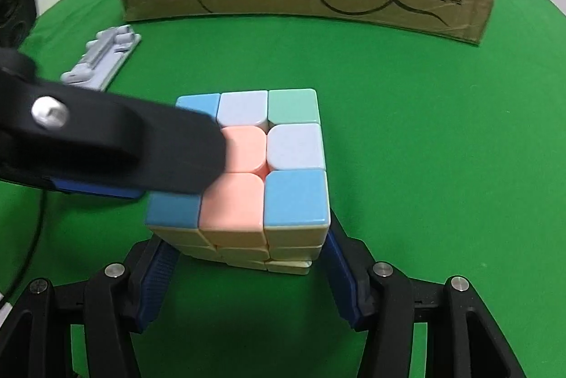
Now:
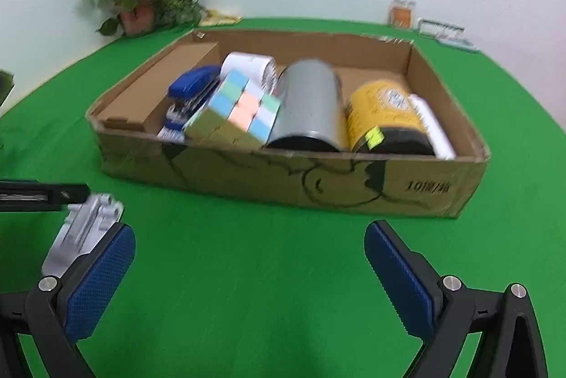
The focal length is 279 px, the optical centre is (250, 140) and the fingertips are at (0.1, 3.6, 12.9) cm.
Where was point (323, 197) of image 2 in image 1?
[336, 0]
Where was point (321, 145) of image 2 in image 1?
out of view
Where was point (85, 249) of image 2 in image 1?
[97, 66]
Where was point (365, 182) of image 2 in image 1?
out of view
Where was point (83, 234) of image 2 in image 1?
[97, 55]
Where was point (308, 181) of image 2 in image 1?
out of view
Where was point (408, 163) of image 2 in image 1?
out of view
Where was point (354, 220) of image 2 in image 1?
[369, 27]
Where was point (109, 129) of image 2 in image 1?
out of view
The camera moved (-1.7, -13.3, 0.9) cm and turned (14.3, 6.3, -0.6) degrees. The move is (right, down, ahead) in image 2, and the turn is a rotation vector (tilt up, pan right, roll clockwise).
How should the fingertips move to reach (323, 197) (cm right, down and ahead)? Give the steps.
In image 1: (336, 0)
Lens distortion: too large to triangulate
Depth ≈ 27.8 cm
Right of the camera ≈ 7.6 cm
Down from the camera ≈ 5.8 cm
From the fingertips = (right, down, depth) − fingertips = (7.6, 5.8, 27.8) − (0.1, 3.6, 12.9) = (7.5, 2.2, 14.9) cm
Between the fingers? no
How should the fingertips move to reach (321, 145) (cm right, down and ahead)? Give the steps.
In image 1: out of view, so can't triangulate
Depth ≈ 26.6 cm
Right of the camera = (x − centre x) × depth ÷ focal length = (321 − 250) × 26.6 ÷ 279 = 6.8 cm
Down from the camera = (y − centre y) × depth ÷ focal length = (145 − 140) × 26.6 ÷ 279 = 0.5 cm
From the fingertips = (right, down, depth) − fingertips = (6.8, 0.5, 26.6) − (0.1, 3.6, 12.9) = (6.7, -3.1, 13.7) cm
Between the fingers? no
